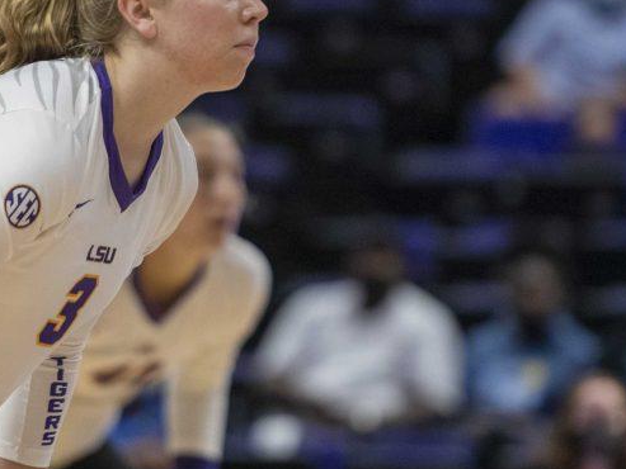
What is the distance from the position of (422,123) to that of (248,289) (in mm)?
13506

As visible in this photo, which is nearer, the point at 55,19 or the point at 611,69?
the point at 55,19

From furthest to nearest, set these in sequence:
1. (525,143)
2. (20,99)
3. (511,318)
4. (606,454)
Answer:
(525,143) → (511,318) → (606,454) → (20,99)

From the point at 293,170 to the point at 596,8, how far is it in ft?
6.69

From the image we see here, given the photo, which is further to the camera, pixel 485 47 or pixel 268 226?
pixel 485 47

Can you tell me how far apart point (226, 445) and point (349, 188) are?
6.10 m

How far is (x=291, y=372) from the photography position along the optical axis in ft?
57.7

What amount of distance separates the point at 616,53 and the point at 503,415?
6.02 m

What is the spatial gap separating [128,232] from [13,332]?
323 millimetres

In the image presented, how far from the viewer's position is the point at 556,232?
19096 millimetres

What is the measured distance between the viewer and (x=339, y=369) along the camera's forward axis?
690 inches

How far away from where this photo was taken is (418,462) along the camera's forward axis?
1476 centimetres

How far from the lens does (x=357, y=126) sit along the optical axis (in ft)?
72.6

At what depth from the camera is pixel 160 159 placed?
271 inches

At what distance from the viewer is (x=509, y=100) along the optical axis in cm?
2226

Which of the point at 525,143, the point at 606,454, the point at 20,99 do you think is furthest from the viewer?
the point at 525,143

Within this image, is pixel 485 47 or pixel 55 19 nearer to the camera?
pixel 55 19

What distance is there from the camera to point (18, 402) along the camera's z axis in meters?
7.50

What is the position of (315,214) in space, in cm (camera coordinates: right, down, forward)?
(1, -11, 2077)

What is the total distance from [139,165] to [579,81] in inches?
612

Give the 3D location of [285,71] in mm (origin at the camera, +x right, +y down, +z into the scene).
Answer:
(-176, -1027, 24026)

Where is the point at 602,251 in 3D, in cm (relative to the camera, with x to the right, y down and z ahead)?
(147, 9, 1935)

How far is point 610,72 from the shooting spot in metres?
22.1
